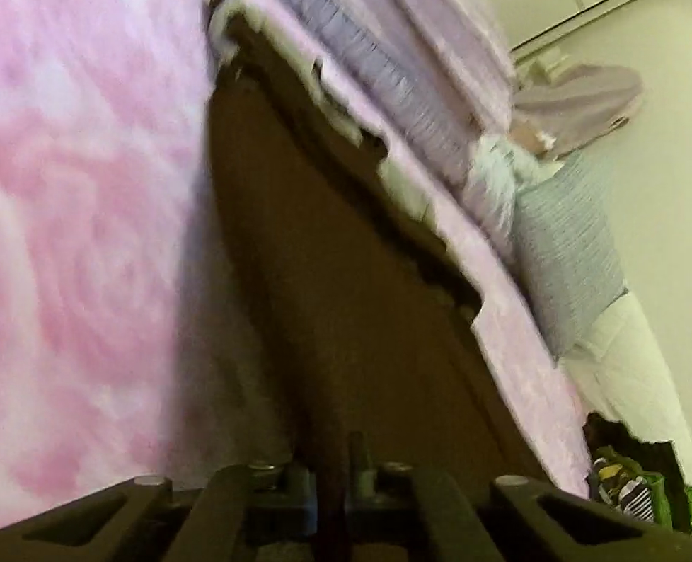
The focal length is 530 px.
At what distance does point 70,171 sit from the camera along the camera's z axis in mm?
160

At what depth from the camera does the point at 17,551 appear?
0.190ft

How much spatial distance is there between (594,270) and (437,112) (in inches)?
23.49

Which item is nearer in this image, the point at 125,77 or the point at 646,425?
the point at 125,77

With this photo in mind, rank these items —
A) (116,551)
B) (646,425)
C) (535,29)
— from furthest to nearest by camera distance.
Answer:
(535,29) > (646,425) > (116,551)

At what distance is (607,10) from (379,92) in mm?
1862

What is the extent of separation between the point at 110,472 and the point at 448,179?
0.864 meters

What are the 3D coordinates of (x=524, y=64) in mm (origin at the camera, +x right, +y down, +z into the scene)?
(732, -900, 1962)

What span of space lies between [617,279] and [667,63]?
113.8cm

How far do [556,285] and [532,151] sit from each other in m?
0.764

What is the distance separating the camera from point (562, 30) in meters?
1.968

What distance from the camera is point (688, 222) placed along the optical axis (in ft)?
4.610

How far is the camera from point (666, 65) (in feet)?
5.459

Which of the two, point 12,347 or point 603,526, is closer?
point 603,526

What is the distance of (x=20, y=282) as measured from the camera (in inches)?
4.90

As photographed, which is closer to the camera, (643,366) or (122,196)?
(122,196)

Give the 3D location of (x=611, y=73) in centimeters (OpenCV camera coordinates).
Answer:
(100.8, -80.1, 172.0)

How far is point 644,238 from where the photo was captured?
1467 mm

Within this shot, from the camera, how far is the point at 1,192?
128 mm

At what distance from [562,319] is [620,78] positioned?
116.6cm

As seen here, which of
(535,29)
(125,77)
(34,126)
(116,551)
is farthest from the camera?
(535,29)

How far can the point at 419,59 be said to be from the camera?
2.413ft

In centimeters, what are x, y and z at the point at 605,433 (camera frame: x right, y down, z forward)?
(56.1, 32.0, 100.7)
